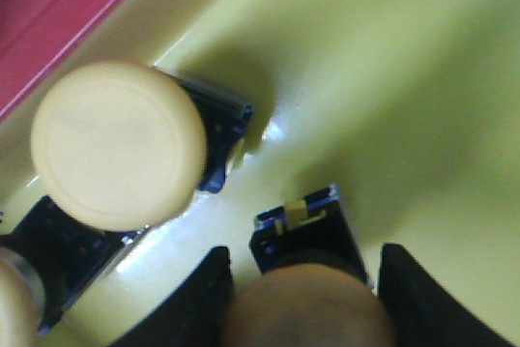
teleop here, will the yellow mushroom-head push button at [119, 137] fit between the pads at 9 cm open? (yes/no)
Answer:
Yes
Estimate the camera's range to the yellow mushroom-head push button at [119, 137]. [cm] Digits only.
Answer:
11
